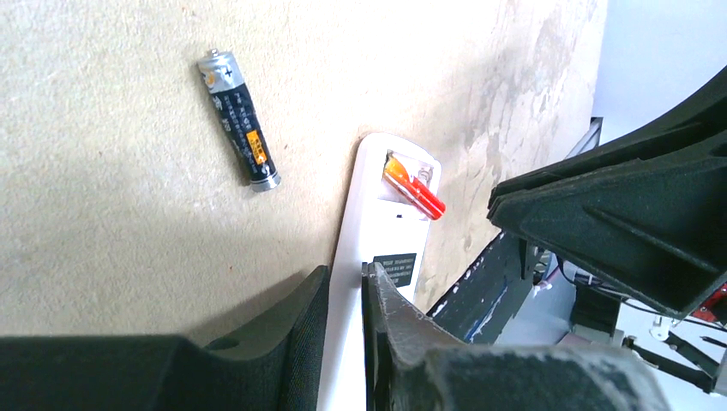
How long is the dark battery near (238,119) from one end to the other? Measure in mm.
42
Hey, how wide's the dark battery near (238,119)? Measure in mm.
10
